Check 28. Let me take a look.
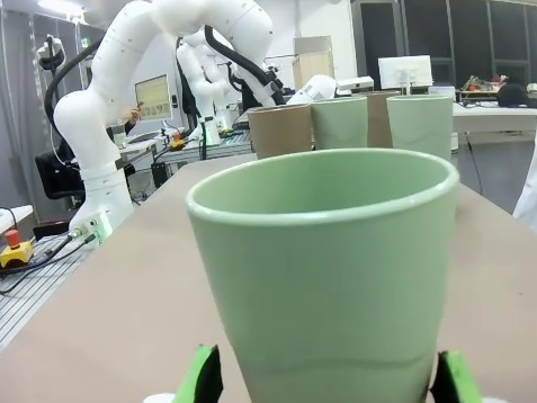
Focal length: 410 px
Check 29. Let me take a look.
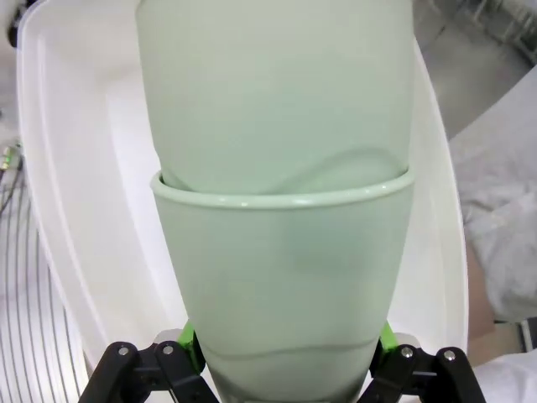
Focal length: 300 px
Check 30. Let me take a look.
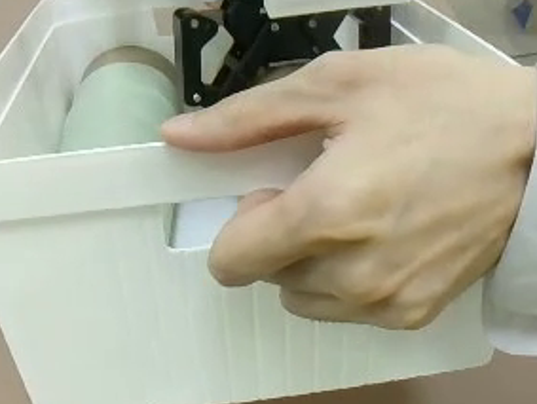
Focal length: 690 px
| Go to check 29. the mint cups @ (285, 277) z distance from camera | 6.6 cm |
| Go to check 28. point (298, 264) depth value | 10.0 cm |
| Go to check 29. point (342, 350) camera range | 8.1 cm |
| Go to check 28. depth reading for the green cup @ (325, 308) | 10.3 cm |
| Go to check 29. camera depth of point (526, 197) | 40.0 cm |
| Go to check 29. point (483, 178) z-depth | 47.5 cm |
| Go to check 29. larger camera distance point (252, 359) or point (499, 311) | point (499, 311) |
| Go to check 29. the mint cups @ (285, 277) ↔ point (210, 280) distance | 1.9 cm |
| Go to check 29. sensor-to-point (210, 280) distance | 7.2 cm |
